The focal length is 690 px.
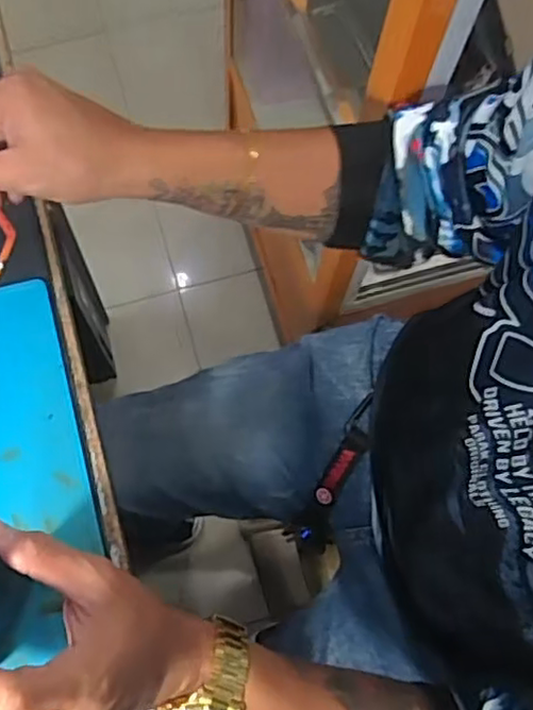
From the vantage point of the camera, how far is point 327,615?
2.016 feet

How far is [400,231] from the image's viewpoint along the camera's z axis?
0.489 metres

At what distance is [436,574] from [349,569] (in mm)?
135

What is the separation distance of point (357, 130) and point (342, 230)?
2.70 inches

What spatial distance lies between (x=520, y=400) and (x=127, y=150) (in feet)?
0.894

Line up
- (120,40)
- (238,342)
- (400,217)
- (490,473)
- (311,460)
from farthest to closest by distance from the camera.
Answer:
(120,40) > (238,342) > (311,460) > (400,217) > (490,473)

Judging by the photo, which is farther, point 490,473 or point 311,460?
point 311,460

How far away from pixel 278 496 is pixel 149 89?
1.193 meters

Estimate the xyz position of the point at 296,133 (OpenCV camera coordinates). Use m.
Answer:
(0.019, -0.148, 0.485)

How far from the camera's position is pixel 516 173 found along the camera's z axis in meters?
0.390

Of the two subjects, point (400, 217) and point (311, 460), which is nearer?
point (400, 217)

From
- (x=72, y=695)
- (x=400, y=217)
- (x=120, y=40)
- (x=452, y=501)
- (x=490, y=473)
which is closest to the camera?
(x=72, y=695)

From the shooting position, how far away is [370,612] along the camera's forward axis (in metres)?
0.574

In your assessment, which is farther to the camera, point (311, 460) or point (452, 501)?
point (311, 460)

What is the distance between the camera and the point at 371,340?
2.108ft

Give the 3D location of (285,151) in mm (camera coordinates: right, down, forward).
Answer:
(12, -135, 477)

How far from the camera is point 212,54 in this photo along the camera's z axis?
153.4cm

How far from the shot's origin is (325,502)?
608mm

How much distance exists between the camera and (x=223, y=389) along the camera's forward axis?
63.4 centimetres

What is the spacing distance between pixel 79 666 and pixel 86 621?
0.080 feet

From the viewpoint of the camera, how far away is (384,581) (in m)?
0.556

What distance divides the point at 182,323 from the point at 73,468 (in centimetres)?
82.3

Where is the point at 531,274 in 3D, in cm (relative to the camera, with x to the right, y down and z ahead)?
(12.7, -3.8, 34.7)
